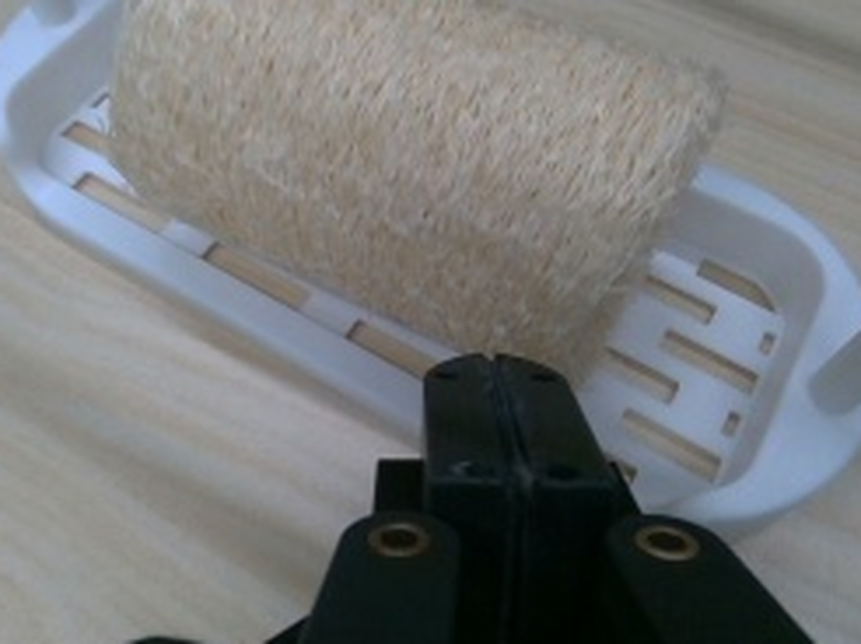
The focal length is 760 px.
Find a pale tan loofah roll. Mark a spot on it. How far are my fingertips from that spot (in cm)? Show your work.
Where the fingertips would meet: pixel (472, 404), depth ≈ 11.2 cm
Pale tan loofah roll: pixel (435, 148), depth ≈ 9.7 cm
Forward = object depth - fingertip depth = 9.7 - 11.2 = -1.5 cm
Right of the fingertips ≈ -0.6 cm
Down from the fingertips ≈ -3.3 cm
Total distance = √(forward² + right² + down²) = √((-1.5)² + (-0.6)² + (-3.3)²) = 3.7 cm
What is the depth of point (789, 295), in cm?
13.3
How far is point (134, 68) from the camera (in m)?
0.108
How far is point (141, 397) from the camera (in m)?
0.130
